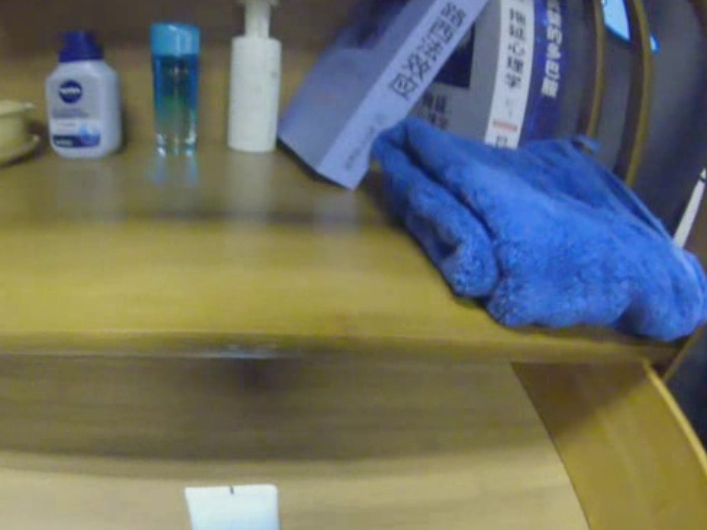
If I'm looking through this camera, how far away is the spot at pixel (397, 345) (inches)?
7.4 in.
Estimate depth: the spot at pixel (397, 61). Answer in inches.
12.3 in.
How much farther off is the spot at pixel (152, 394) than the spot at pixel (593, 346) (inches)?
1.9 in.
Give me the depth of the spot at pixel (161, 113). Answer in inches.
14.7 in.
